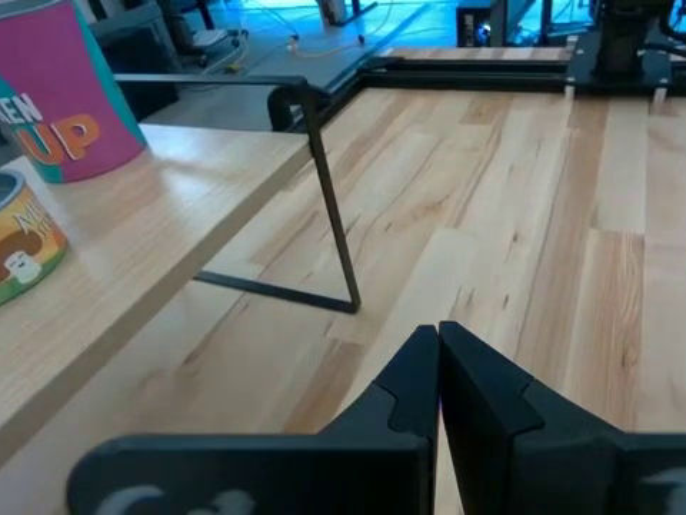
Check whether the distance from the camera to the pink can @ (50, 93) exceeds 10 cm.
yes
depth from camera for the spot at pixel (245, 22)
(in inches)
184.5 in
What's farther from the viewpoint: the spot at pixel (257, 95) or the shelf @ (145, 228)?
the spot at pixel (257, 95)
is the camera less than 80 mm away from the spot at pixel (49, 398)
no
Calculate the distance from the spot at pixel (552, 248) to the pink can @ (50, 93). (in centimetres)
35.4 cm
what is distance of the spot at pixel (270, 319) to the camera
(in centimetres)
37.3 cm
